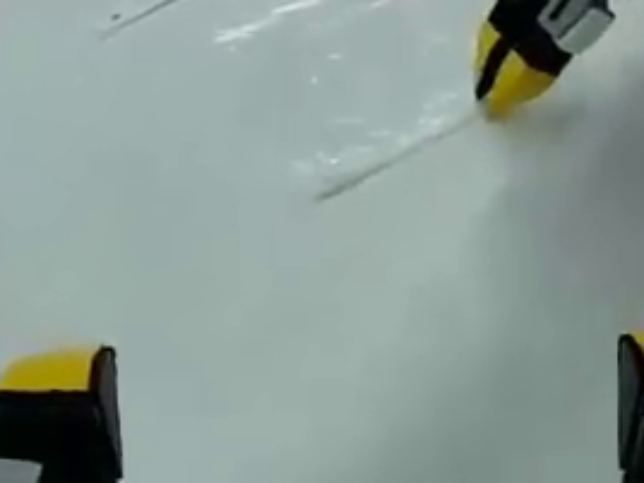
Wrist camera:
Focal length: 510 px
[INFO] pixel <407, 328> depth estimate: 23 centimeters
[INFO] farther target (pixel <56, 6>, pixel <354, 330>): pixel <56, 6>
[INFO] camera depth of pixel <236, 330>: 24 centimeters
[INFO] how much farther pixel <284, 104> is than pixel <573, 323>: 13 centimeters
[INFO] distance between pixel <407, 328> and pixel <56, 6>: 64 centimeters
